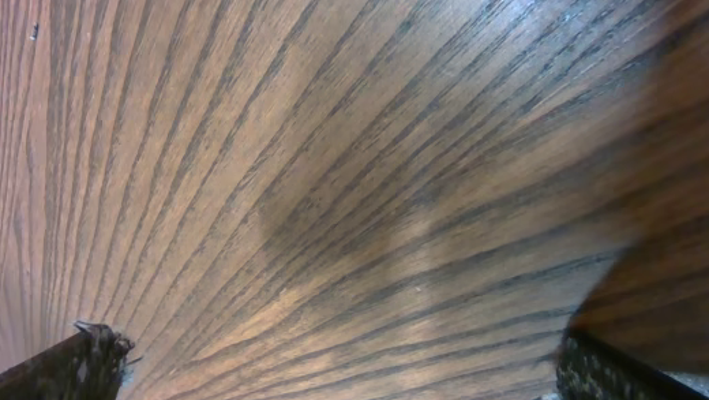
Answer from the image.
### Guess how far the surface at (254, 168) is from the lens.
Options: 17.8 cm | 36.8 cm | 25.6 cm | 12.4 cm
12.4 cm

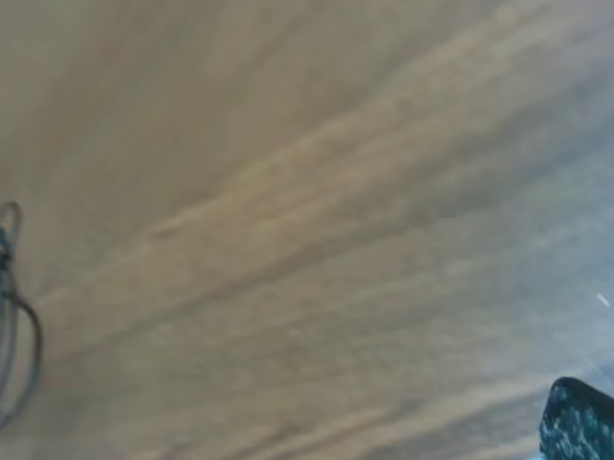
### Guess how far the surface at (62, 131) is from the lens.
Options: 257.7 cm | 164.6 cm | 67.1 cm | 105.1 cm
67.1 cm

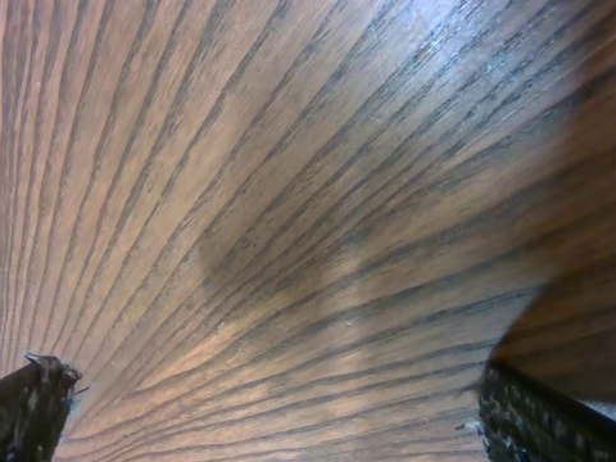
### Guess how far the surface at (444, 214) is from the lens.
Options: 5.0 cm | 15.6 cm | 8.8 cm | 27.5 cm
8.8 cm

